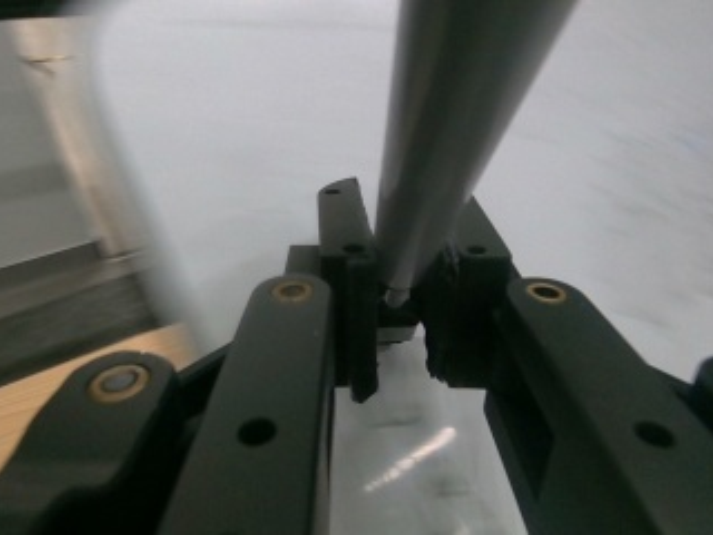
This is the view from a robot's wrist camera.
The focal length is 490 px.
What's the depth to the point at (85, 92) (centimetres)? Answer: About 11.4cm.
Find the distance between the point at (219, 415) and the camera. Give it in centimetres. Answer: About 5.6cm.
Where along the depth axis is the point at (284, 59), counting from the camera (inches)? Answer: That's 5.5in.
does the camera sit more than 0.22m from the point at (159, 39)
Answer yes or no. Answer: No
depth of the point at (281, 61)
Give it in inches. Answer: Depth: 5.5in.
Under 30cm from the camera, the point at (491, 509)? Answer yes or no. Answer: Yes
